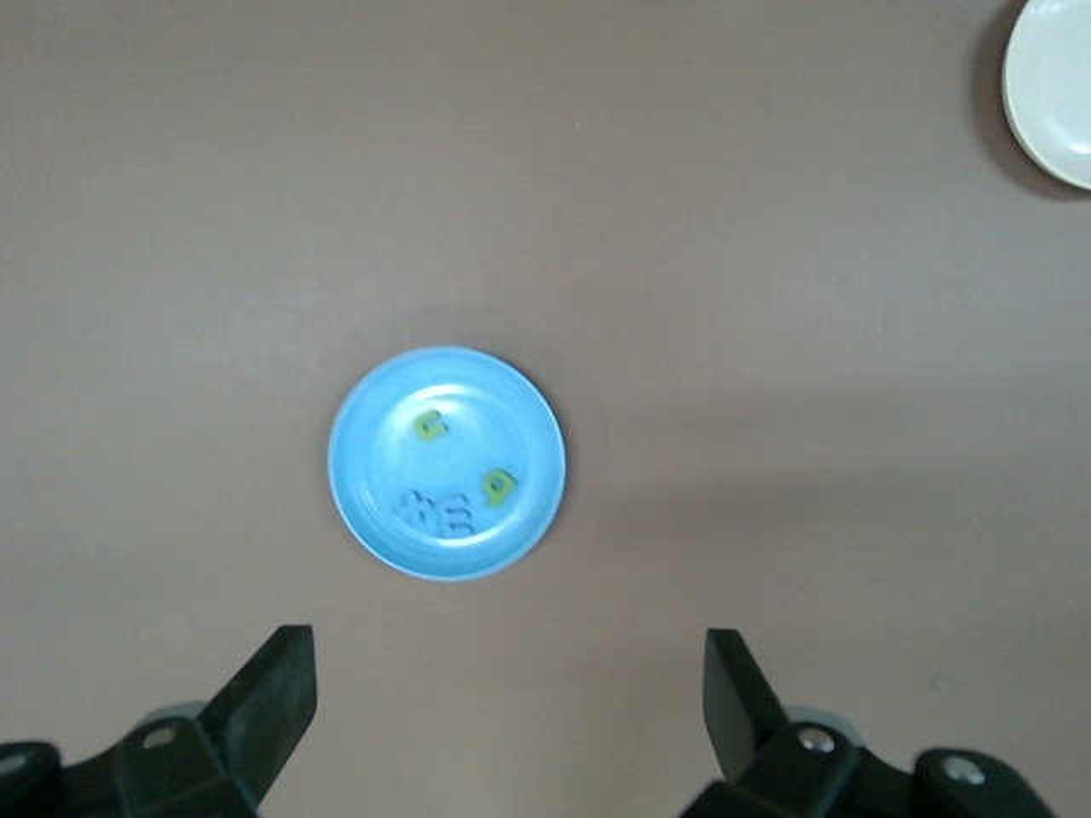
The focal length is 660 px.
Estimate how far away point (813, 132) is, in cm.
57.1
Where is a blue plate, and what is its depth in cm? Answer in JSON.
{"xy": [391, 442], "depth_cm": 57.7}
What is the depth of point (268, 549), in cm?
58.7
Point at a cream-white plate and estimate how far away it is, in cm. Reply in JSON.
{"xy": [1056, 86], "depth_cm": 56.5}
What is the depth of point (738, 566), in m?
0.60
